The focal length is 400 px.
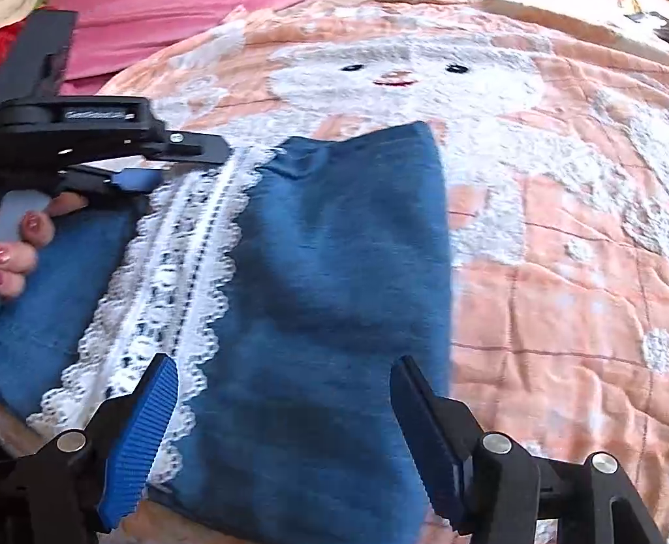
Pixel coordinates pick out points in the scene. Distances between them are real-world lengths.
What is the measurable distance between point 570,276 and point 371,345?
0.110 meters

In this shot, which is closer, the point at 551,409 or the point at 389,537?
the point at 389,537

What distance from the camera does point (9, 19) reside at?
466 mm

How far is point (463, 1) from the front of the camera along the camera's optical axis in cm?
62.6

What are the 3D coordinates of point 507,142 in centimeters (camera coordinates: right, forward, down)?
(13.1, 26.8, -9.4)

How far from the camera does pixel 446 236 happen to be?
0.192 m

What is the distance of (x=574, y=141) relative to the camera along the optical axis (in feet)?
0.842

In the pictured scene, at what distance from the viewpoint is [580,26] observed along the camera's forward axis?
43.4 centimetres

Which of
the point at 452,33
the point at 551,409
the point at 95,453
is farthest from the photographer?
the point at 452,33

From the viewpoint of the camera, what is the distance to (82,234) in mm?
232

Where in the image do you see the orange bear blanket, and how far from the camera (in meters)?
(612, 237), 0.190 meters

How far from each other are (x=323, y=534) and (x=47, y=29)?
0.932ft

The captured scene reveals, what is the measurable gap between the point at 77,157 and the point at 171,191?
0.069 metres

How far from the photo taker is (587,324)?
160 millimetres

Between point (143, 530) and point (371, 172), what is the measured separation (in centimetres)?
22.8

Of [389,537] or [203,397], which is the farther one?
[203,397]

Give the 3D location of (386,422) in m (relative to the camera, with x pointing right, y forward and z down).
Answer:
(0.021, 0.143, 0.056)

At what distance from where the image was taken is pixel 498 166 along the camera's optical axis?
0.803ft
